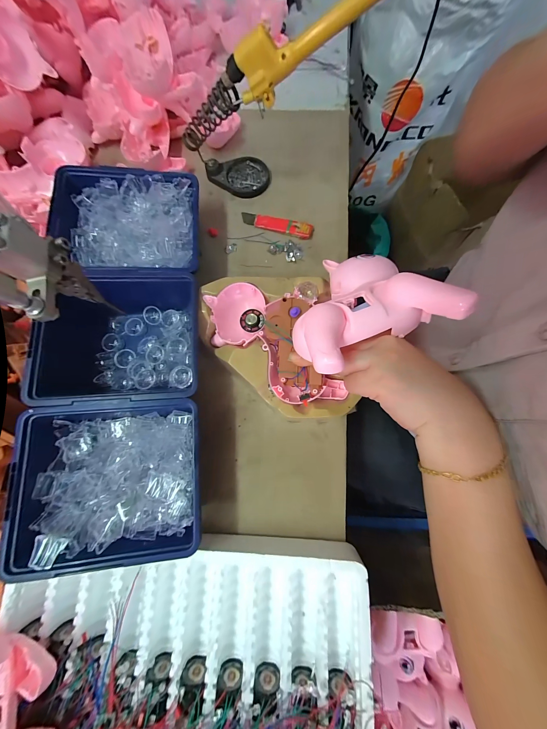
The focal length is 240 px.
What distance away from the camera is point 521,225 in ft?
0.600

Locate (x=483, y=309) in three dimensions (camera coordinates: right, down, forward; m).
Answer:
(0.176, -0.046, 0.201)

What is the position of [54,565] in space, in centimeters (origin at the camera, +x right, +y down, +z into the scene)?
(-19.0, 17.5, 20.8)

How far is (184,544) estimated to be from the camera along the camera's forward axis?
0.223 metres

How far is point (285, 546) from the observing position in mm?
241

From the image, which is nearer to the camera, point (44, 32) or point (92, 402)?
point (92, 402)

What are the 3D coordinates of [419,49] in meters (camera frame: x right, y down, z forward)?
(0.274, -0.592, 0.451)

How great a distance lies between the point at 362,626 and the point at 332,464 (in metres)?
0.136

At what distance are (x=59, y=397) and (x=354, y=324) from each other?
0.289m

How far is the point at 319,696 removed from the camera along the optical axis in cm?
20.8

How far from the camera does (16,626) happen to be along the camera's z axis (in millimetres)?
231

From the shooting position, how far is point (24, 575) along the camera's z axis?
202mm

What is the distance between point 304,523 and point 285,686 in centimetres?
12.1

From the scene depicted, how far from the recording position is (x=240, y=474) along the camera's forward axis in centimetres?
28.2

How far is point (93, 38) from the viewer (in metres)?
0.335

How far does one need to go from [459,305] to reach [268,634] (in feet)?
1.136

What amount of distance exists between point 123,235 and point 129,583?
1.264 feet

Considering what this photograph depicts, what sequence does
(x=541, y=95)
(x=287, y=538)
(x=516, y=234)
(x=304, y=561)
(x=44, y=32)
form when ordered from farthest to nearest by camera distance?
(x=44, y=32)
(x=287, y=538)
(x=304, y=561)
(x=516, y=234)
(x=541, y=95)

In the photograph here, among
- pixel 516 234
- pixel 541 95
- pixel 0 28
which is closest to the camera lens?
pixel 541 95

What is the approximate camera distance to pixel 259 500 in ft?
0.894

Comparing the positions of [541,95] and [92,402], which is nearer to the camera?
[541,95]

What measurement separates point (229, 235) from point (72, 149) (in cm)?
23.8
